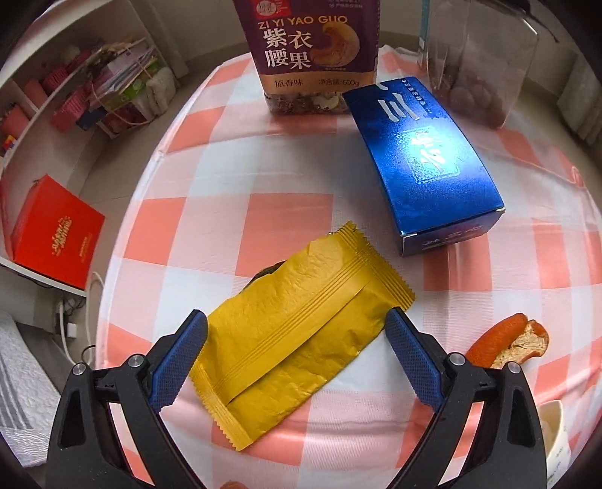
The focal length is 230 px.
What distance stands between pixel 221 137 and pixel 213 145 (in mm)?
11

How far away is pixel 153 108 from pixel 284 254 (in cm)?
100.0

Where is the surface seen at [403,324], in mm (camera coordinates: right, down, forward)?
(48, 34, 93)

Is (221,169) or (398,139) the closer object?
(398,139)

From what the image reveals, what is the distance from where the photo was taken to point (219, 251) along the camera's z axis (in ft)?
0.48

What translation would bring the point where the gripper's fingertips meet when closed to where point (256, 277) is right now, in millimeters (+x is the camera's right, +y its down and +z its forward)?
(-23, -19, 1)

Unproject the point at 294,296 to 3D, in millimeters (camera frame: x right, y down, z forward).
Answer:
(-1, 23, 110)

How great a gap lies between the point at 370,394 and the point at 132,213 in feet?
0.77

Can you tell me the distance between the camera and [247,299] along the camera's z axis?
120 millimetres

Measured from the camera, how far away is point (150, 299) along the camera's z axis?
14.2cm

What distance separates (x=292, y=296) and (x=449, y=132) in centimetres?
11.9

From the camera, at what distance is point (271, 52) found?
4.61 inches

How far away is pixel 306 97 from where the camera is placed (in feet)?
0.52

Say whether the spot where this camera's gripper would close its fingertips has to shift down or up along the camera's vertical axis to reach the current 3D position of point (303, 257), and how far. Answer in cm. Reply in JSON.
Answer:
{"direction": "up", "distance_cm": 3.0}

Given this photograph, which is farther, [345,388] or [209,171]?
[209,171]

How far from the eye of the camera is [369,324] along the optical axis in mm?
110

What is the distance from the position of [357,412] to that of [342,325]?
0.168ft

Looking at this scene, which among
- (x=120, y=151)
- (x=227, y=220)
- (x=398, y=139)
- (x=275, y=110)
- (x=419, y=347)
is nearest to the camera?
(x=419, y=347)

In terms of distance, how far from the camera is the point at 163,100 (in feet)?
2.26

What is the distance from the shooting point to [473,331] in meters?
0.10

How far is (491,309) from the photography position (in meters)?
0.10

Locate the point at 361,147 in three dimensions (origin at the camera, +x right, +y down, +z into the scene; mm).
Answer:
(48, -74, 154)

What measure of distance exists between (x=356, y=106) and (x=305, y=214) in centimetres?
7.5

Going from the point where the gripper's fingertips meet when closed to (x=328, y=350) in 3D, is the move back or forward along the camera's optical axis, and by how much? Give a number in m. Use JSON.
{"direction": "back", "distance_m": 0.026}

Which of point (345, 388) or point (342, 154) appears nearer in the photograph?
point (345, 388)

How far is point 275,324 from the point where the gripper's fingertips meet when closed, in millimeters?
25

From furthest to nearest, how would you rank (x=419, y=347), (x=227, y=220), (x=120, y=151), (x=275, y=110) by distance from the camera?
(x=120, y=151), (x=275, y=110), (x=227, y=220), (x=419, y=347)
